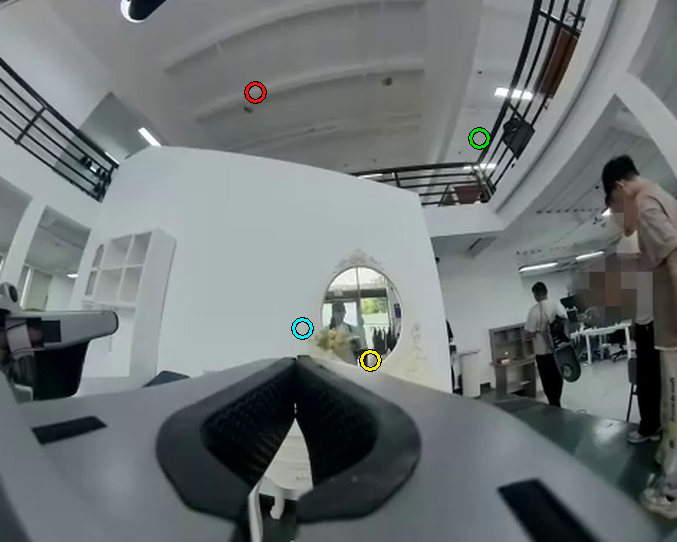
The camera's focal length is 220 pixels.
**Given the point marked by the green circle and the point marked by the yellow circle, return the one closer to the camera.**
the point marked by the yellow circle

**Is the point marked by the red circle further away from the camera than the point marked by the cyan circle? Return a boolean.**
true

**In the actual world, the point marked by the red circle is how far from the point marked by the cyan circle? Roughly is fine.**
17 feet

